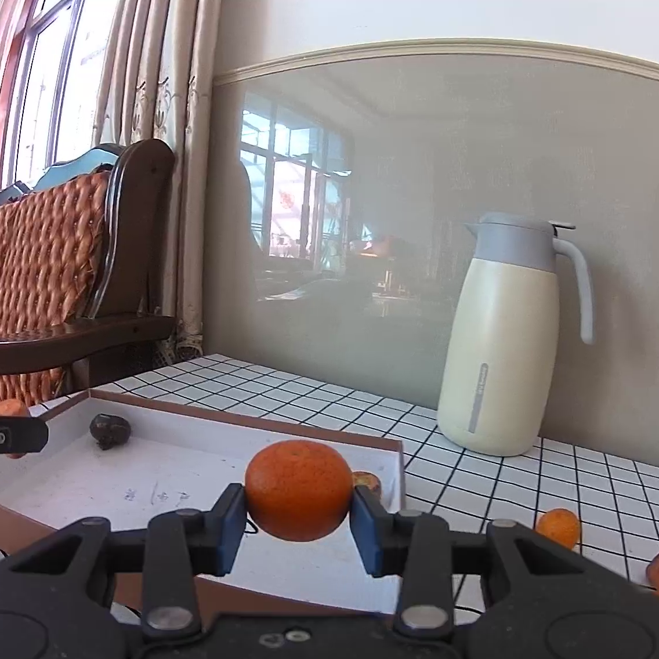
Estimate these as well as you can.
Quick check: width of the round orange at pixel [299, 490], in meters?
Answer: Around 0.034 meters, I'd say.
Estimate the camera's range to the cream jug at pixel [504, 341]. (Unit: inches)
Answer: 16.7 inches.
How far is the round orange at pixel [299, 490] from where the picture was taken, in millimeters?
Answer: 133 millimeters from the camera.
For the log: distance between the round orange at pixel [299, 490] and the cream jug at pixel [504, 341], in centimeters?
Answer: The distance is about 37.5 centimeters.
